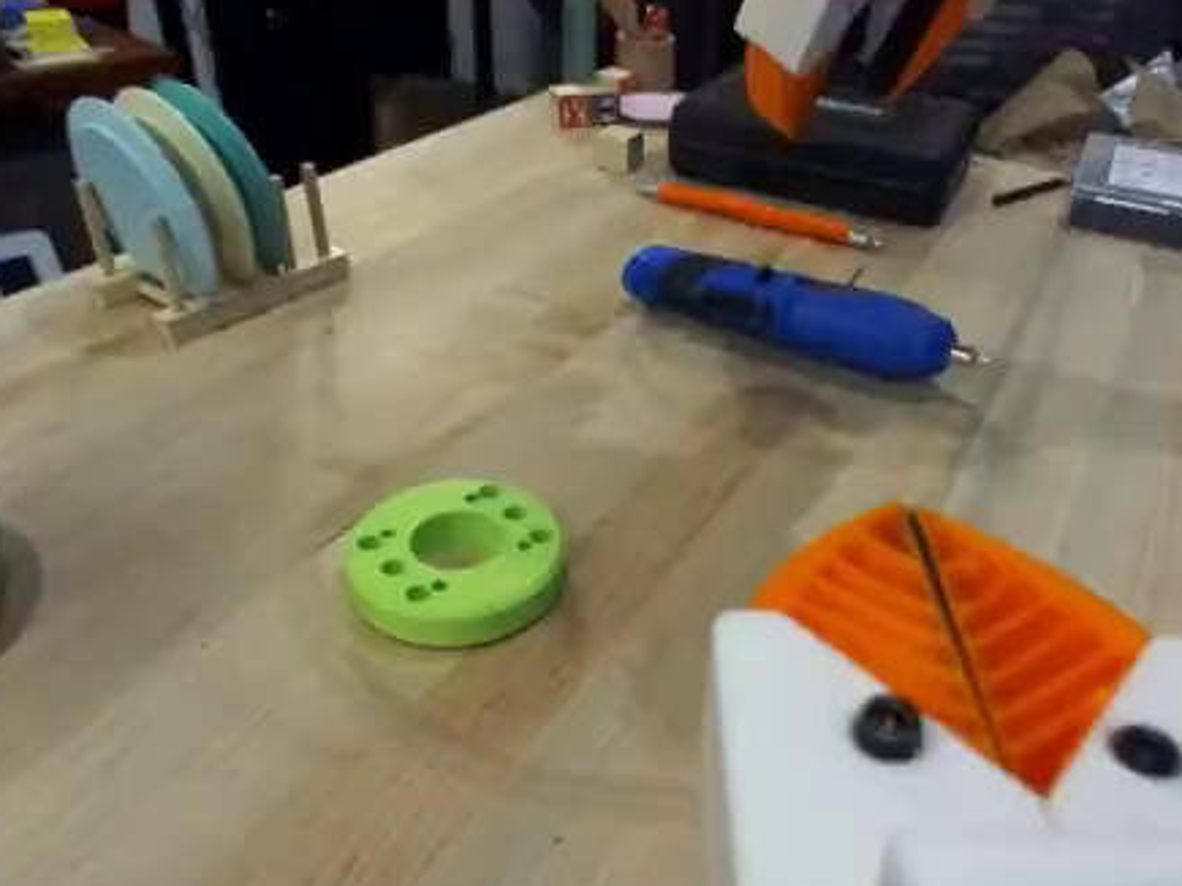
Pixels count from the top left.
I'm wondering whether the green disc at column 452, row 572 is less wide than 100 millimetres. Reply YES or NO.
YES
i need the depth for the green disc at column 452, row 572
Report lengths in mm. Digits only.
393
